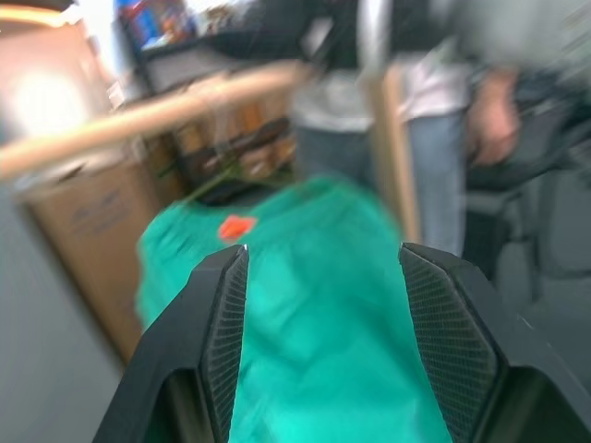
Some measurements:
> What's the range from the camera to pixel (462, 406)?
0.071 meters
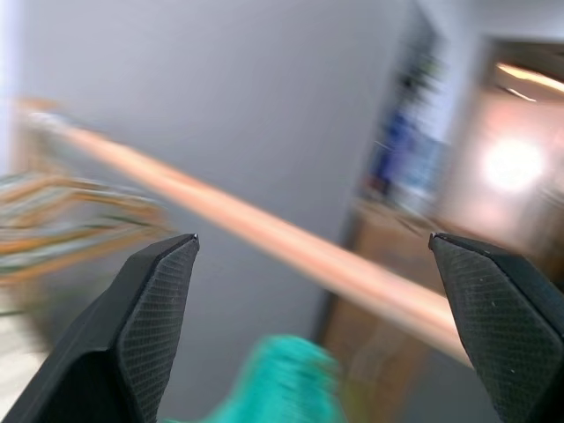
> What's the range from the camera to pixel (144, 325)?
0.067 meters
